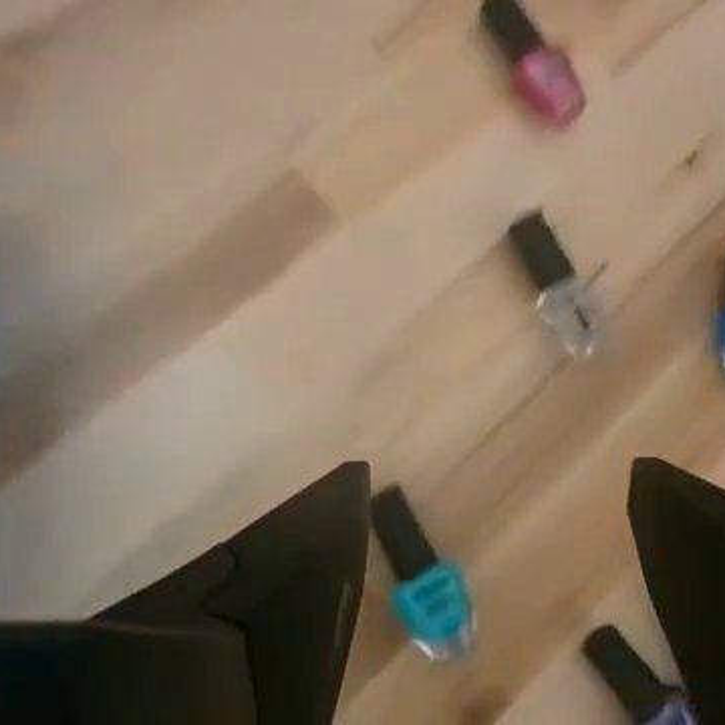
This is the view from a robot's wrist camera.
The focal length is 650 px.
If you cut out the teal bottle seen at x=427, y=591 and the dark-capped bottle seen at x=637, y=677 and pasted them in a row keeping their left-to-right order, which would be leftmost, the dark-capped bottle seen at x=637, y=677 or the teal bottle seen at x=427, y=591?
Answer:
the teal bottle
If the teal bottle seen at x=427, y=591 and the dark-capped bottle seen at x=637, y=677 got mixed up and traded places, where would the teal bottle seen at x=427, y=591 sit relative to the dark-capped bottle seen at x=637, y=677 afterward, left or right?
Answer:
right
